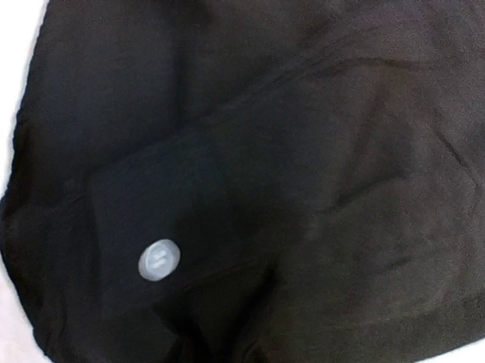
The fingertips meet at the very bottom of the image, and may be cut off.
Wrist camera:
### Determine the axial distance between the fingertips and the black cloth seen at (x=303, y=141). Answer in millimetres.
Looks like 46 millimetres.

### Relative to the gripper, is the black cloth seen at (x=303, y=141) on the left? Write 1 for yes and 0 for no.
0

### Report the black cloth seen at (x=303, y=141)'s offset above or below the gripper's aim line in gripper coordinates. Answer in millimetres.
The gripper should go 62 millimetres up.

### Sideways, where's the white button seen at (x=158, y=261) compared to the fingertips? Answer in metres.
From here, 0.023 metres left.

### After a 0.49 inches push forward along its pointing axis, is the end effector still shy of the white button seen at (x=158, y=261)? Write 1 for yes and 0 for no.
1

